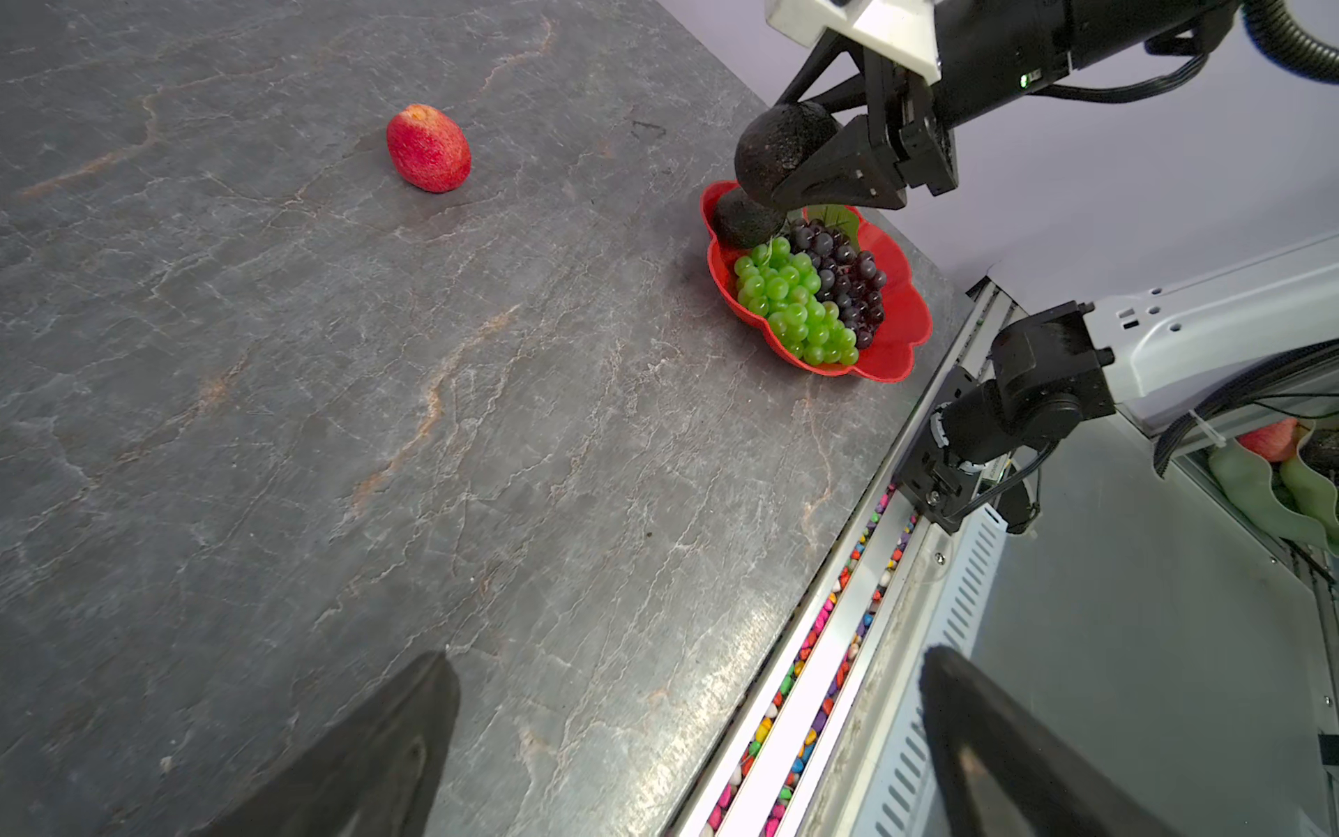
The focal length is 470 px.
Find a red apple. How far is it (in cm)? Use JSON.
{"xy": [425, 141], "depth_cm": 34.8}
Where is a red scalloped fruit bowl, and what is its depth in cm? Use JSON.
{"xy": [886, 361], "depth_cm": 44.4}
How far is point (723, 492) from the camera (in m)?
0.357
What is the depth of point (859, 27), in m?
0.212
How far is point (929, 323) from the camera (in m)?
0.458
